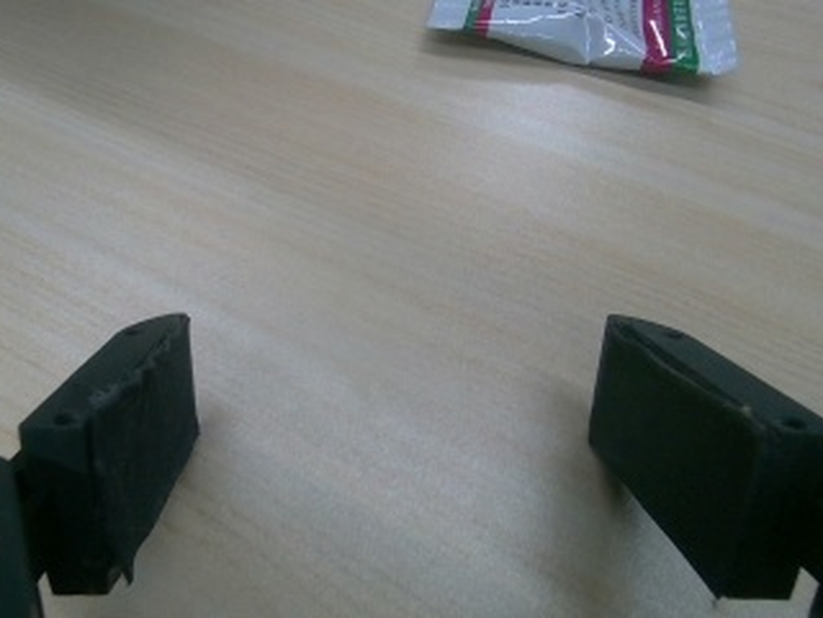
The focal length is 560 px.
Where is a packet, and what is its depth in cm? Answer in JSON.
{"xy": [636, 34], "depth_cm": 15.5}
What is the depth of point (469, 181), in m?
0.135
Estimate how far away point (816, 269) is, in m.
0.122
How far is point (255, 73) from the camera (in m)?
0.156
